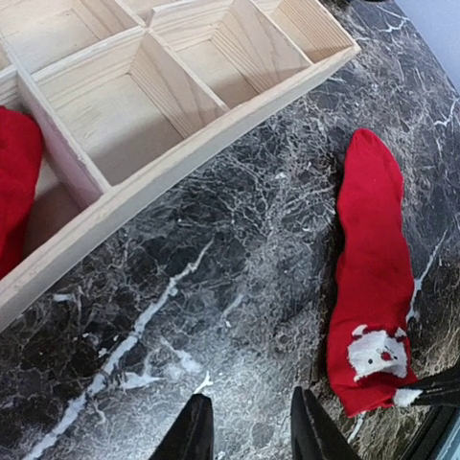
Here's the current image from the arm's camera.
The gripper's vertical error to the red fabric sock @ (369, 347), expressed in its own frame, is 6.9 centimeters down.
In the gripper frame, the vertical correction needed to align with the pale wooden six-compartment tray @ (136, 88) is 9.1 centimeters up.
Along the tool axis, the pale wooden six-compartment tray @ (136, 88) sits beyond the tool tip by 14.1 centimeters.
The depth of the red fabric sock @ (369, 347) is 20.1 centimeters.
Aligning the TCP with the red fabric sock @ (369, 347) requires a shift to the right.
